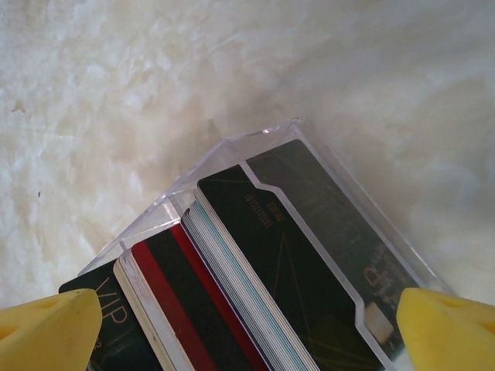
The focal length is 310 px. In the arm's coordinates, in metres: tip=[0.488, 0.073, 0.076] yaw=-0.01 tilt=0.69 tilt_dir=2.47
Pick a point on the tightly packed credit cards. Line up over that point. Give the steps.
Tightly packed credit cards: at (294, 256)
Where the gripper would land: (262, 295)
Gap right in the picture ~ 0.006 m
Gap up in the picture ~ 0.011 m
Picture right, in the arm's axes = (cos(yaw), sin(yaw)) = (cos(-0.01), sin(-0.01)) = (1.000, -0.010)
Picture up, in the arm's axes = (-sin(yaw), cos(yaw)) = (0.010, 1.000)
Move = gap right * picture right + gap up * picture up = 0.006 * (1.000, -0.010) + 0.011 * (0.010, 1.000) = (0.006, 0.011) m
Goal = tip + move = (0.488, 0.073) + (0.006, 0.011) = (0.494, 0.084) m
Length of the move = sqrt(0.006**2 + 0.011**2) = 0.013 m
Lined up before the move (within 0.02 m)? 0.013 < 0.02, so yes
